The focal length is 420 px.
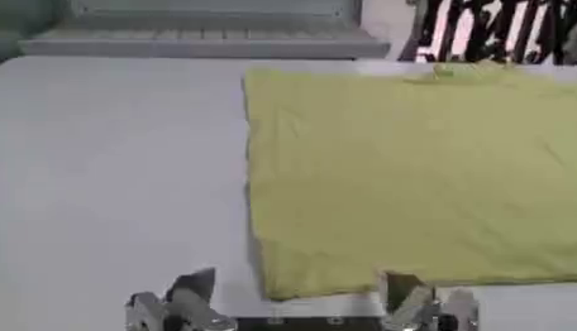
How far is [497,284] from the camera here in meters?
0.24

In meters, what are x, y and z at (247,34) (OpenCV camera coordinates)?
(-0.111, -0.350, 1.124)

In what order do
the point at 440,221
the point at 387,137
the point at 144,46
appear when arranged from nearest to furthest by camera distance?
the point at 440,221
the point at 387,137
the point at 144,46

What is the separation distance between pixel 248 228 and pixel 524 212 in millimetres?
201

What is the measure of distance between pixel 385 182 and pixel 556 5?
52.38 inches

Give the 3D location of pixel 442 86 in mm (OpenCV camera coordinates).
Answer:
(208, -107, 577)

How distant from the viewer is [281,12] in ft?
4.47

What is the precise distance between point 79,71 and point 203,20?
723 millimetres

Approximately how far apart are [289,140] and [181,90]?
19.1 cm

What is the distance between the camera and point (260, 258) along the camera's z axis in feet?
0.81

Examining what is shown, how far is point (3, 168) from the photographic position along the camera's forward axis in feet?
1.05

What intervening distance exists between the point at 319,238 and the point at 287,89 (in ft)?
0.98

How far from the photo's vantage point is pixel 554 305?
22.8cm

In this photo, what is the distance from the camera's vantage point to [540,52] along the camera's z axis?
4.808ft

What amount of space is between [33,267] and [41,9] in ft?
3.76

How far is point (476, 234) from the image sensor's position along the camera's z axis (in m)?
0.28

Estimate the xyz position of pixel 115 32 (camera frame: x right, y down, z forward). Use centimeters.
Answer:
(-45.1, -34.8, 107.7)

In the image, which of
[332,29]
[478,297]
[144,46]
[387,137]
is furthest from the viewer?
[332,29]

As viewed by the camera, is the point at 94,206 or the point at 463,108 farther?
the point at 463,108

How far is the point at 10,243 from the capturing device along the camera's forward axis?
244mm

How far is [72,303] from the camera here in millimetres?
206

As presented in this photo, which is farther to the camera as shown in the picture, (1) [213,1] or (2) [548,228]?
(1) [213,1]

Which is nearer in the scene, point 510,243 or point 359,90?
point 510,243
